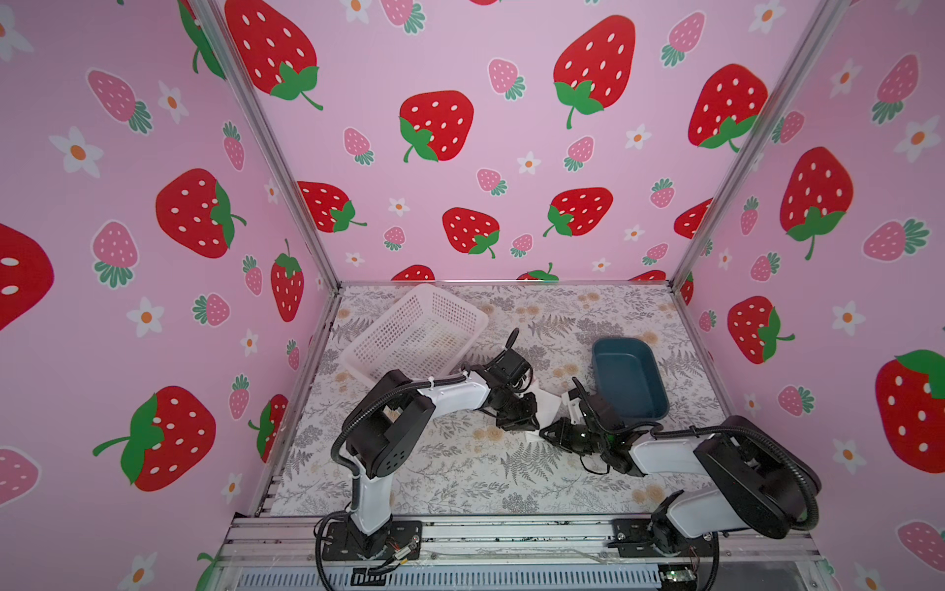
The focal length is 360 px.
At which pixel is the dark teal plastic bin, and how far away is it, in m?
(627, 372), 1.010 m
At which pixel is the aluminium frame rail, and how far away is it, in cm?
(400, 545), 73.5 cm
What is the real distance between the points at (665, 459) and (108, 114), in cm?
100.8
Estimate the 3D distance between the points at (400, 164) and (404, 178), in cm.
3.5
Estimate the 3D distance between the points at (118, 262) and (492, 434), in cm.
77.4
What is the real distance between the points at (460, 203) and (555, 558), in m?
0.916
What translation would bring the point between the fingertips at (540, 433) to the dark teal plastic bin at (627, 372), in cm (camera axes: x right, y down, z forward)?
26.0, -13.7, 11.3
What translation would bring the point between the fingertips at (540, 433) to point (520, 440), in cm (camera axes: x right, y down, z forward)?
-5.0, 1.6, -0.4
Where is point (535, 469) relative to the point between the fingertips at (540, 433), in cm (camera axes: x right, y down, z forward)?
-2.0, 6.8, -4.9
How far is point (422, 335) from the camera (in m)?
1.093
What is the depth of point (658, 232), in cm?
113.6
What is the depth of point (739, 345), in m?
0.968
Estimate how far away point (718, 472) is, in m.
0.468
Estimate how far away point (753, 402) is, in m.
0.923
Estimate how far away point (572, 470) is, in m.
0.848
